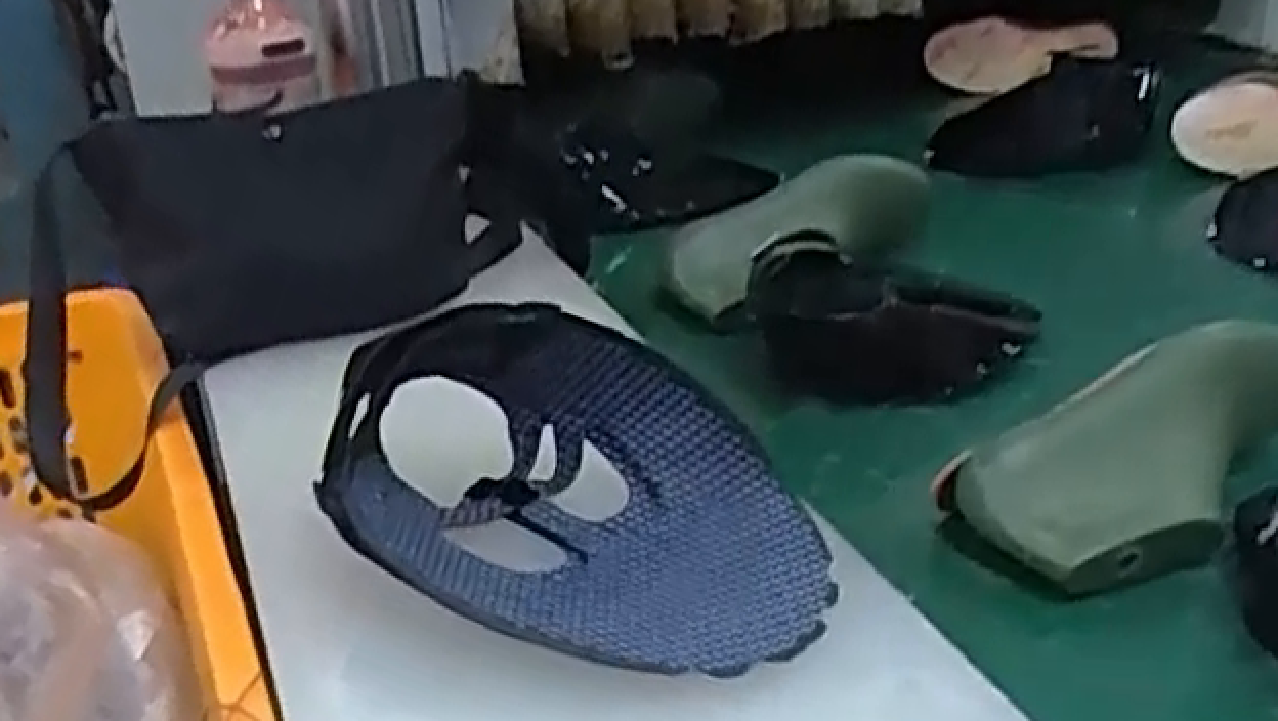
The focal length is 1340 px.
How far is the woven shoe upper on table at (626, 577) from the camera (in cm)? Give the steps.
Opposite edges: (342, 394), (836, 597)
Physical size ≈ 23.0 cm
Size in pixels = √((836 - 342)² + (597 - 394)²) = 534 px
Distance = focal length · physical size / size in pixels = 1340 · 23.0 / 534 = 57.7 cm
